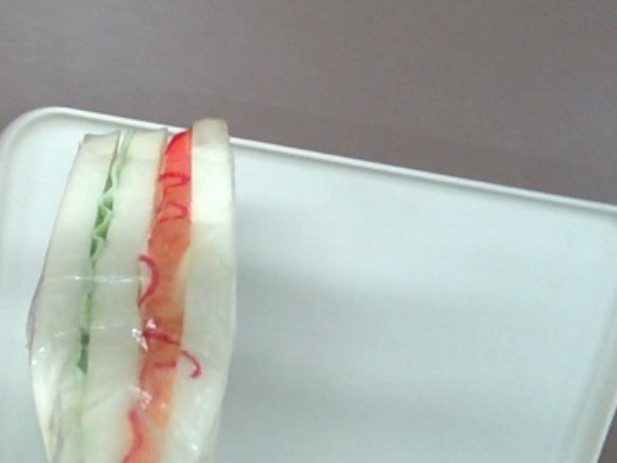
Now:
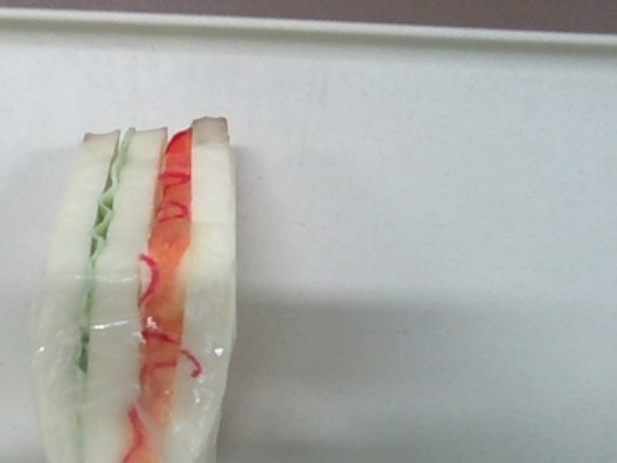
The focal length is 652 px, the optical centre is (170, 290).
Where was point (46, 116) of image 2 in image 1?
[242, 200]
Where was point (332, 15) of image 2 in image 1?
[428, 161]
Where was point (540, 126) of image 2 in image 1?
[542, 245]
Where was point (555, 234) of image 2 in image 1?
[540, 310]
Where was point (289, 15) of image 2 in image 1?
[401, 158]
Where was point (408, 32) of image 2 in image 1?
[472, 179]
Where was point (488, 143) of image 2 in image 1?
[509, 251]
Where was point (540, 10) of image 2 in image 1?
[553, 175]
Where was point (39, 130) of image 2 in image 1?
[236, 207]
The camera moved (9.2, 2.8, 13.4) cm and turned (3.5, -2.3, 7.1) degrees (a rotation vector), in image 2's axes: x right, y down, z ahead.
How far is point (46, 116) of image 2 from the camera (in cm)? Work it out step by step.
Same point in image 1: (242, 200)
Lens distortion: small
With the camera's turn undone = (242, 200) rotated by (-3.5, 2.3, -7.1) degrees = (259, 230)
Parallax in x = 259 - 46 = 213 px
Pixels from centre = 259 - 170 = 89 px
Depth = (focal length * move right - pixels from centre * move ahead) / parallax = (652 * 9.2 - 89 * 13.4) / 213 = (5998.4 - 1192.6) / 213 = 4805.8 / 213 = 22.6 cm
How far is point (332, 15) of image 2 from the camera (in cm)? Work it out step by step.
Same point in image 1: (428, 161)
Lens distortion: small
With the camera's turn undone = (428, 161) rotated by (-3.5, 2.3, -7.1) degrees = (440, 168)
Parallax in y = 168 - 15 = 153 px
Pixels from centre = 168 - 290 = -122 px
Depth = (focal length * move down - pixels from centre * move ahead) / parallax = (652 * 2.8 - (-122) * 13.4) / 153 = (1825.6 - (-1634.8)) / 153 = 3460.4 / 153 = 22.6 cm
